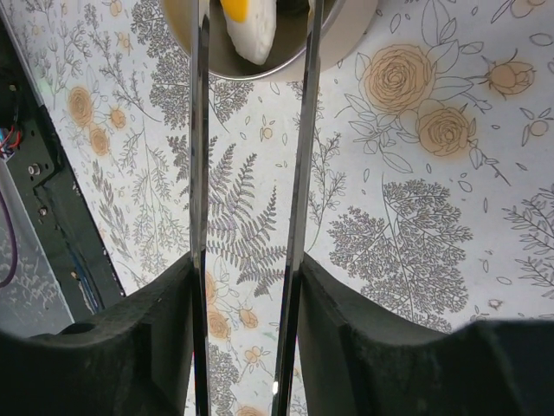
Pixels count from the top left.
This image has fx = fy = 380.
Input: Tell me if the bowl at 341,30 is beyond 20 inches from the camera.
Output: no
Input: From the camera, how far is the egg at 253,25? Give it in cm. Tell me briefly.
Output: The egg at 253,25 lies at roughly 20.4 centimeters from the camera.
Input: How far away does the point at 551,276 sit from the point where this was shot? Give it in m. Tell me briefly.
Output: The depth of the point at 551,276 is 0.215 meters.
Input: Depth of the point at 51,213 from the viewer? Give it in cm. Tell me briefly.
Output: The point at 51,213 appears at a camera distance of 42.9 centimeters.
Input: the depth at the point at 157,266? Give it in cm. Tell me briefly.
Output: In camera coordinates, the point at 157,266 has a depth of 36.7 centimeters.
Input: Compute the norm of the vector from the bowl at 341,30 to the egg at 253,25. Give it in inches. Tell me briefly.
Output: The real-world distance between the bowl at 341,30 and the egg at 253,25 is approximately 1.9 inches.
